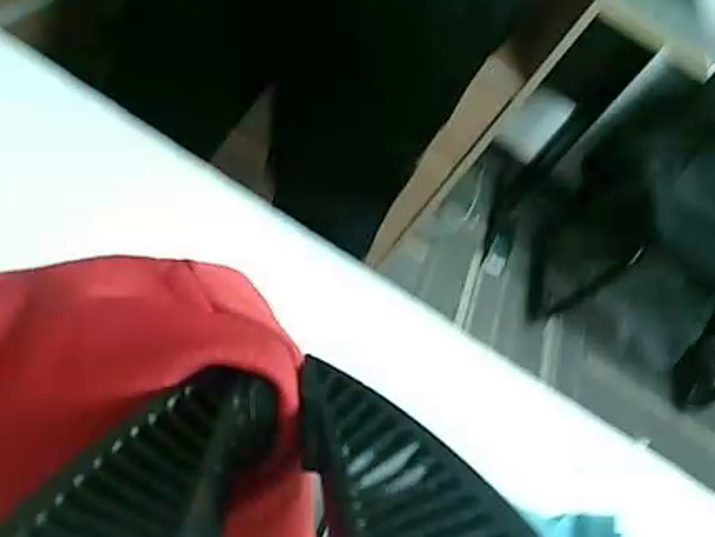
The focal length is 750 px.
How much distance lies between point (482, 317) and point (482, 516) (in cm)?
167.1

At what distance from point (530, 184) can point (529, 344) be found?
53.7cm

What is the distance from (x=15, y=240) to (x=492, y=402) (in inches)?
13.24

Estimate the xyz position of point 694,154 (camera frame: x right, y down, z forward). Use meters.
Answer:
(0.796, -0.271, 1.822)

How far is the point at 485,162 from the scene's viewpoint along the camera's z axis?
2225mm

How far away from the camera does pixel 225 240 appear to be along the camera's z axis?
1.719 ft

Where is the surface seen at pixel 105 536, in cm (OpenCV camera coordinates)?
(-3.0, 3.1, 8.8)

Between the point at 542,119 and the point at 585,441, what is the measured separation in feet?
5.596

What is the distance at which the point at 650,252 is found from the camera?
160.7 centimetres

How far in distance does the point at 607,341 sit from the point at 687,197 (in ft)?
1.378

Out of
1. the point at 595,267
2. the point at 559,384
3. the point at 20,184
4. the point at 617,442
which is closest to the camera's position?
the point at 20,184

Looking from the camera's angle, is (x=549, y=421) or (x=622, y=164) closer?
(x=549, y=421)

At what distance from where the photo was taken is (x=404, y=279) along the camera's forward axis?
1687 millimetres

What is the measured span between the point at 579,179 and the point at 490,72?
1008mm

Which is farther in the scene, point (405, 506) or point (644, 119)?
point (644, 119)

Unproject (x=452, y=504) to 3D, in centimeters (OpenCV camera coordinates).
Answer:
(1.2, 3.0, 9.7)

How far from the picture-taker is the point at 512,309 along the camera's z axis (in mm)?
1822

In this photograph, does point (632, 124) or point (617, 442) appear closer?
point (617, 442)

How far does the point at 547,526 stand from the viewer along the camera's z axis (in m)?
0.402

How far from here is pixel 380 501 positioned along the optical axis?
0.097 meters

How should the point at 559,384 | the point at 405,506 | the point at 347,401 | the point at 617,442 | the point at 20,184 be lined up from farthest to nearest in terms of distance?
the point at 559,384 > the point at 617,442 > the point at 20,184 > the point at 347,401 > the point at 405,506

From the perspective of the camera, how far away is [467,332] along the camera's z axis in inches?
66.16

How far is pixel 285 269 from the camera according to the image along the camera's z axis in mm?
535
